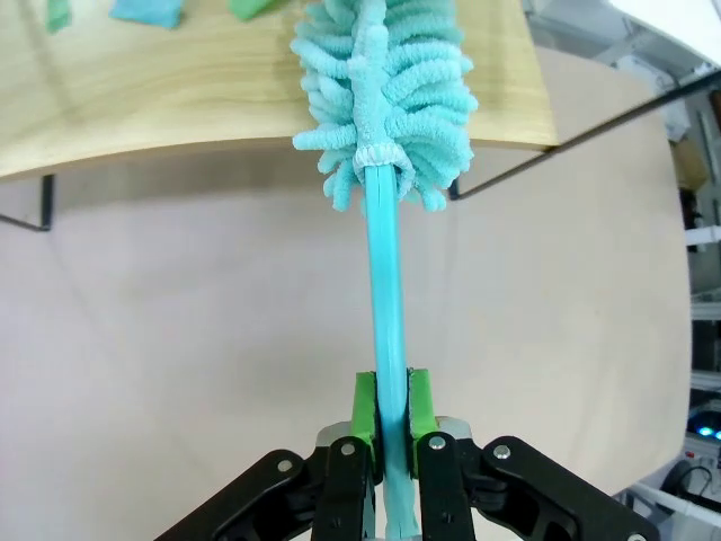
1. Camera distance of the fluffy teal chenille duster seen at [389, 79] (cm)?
Around 12.6 cm
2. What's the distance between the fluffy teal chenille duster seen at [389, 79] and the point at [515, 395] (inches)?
Around 14.5 in
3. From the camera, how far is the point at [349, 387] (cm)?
Around 36.1 cm
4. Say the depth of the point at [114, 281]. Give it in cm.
Around 31.5 cm
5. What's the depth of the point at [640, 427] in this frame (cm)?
Around 45.6 cm
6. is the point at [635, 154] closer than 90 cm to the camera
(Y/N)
Y
